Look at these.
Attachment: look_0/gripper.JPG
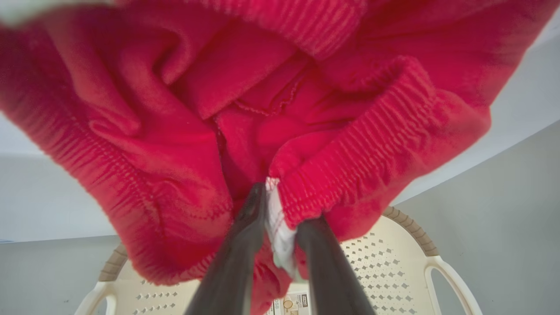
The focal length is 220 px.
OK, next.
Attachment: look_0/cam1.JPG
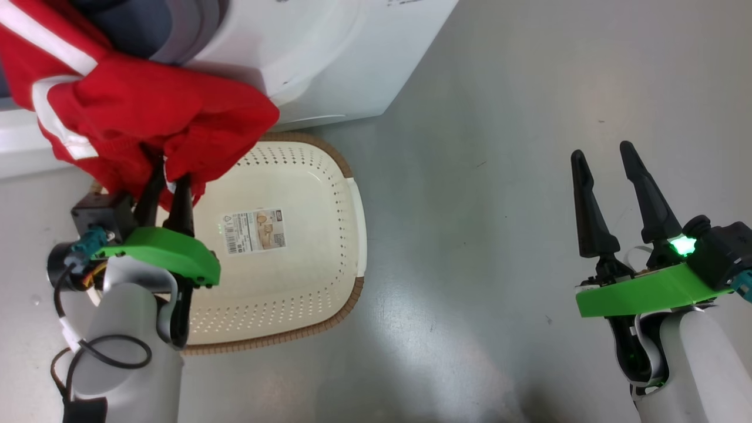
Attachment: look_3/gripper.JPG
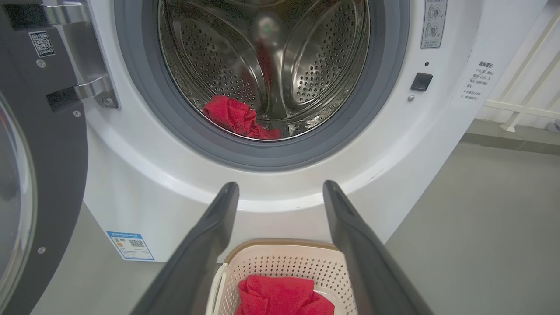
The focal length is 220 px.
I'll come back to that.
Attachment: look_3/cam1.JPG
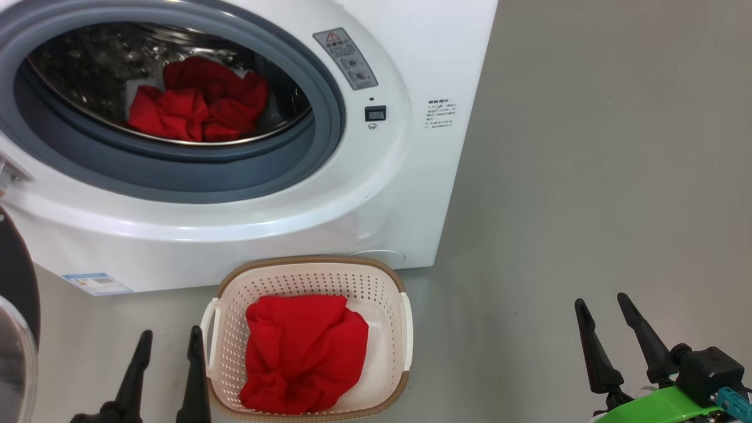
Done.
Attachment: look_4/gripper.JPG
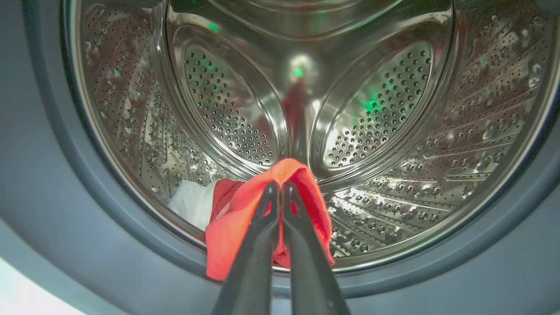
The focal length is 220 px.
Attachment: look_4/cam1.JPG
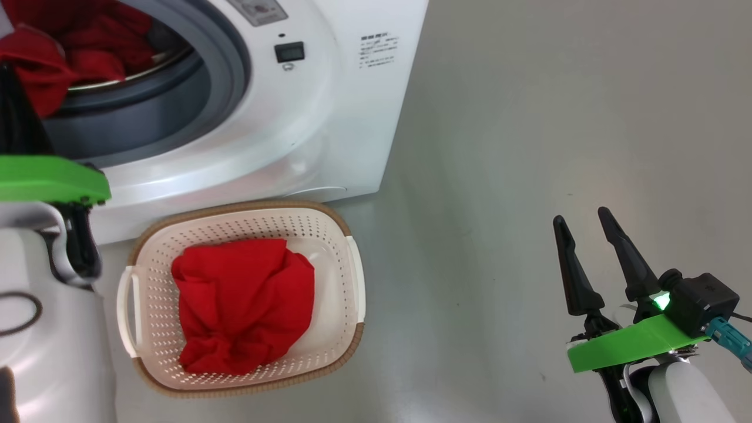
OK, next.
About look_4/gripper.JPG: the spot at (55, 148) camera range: 0.126 m
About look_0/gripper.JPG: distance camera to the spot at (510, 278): 0.366 m
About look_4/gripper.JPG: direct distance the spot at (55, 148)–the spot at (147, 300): 0.119 m
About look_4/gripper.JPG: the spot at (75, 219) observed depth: 0.132 m
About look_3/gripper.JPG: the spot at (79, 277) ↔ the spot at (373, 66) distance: 0.702 m
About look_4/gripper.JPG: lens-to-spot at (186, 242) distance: 0.192 m
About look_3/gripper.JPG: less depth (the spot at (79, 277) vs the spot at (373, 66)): the spot at (373, 66)
